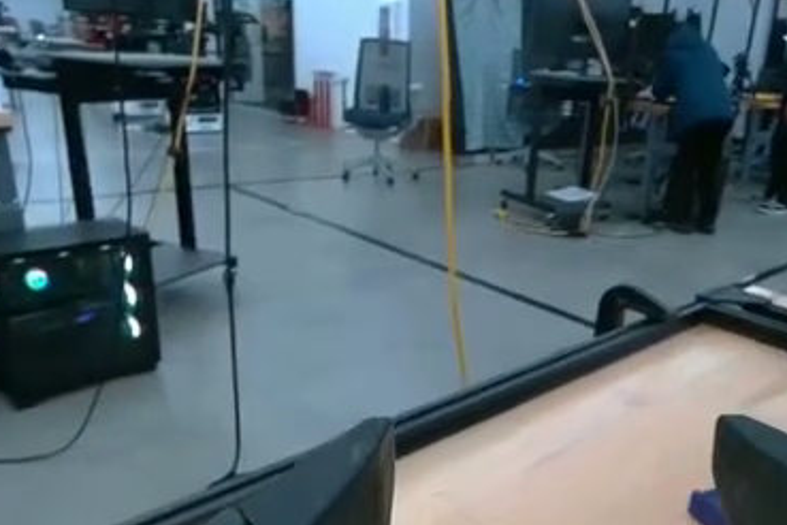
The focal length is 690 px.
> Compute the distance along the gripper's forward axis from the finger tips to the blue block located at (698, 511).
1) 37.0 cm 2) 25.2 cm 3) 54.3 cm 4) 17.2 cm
2) 25.2 cm
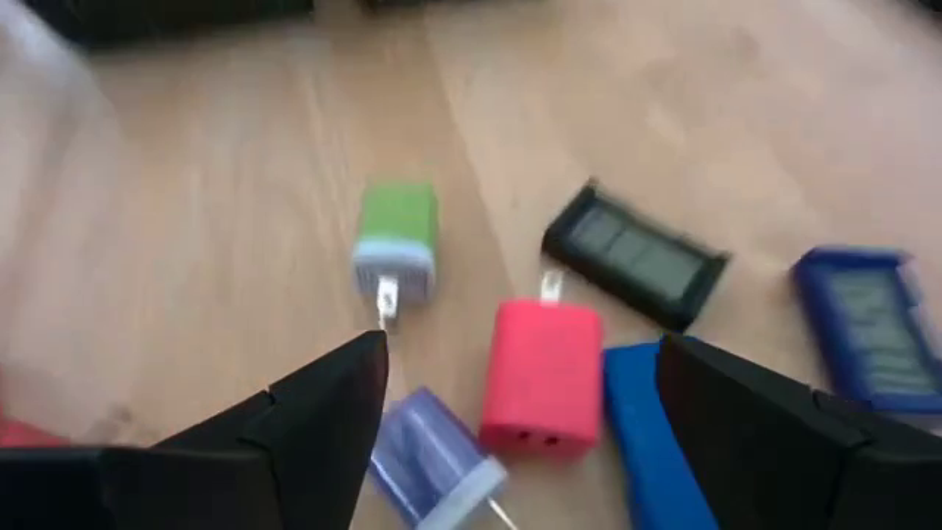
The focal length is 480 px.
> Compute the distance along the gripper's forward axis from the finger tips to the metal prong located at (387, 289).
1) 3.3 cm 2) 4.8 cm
2) 4.8 cm
